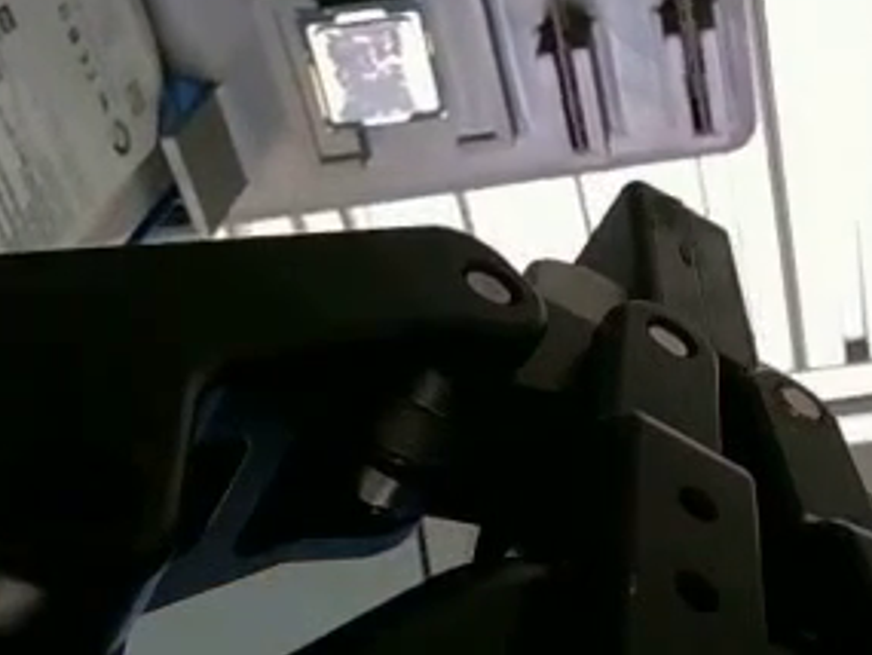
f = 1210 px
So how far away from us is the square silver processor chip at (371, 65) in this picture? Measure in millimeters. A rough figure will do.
approximately 348 mm
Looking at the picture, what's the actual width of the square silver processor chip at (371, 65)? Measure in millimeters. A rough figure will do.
approximately 35 mm
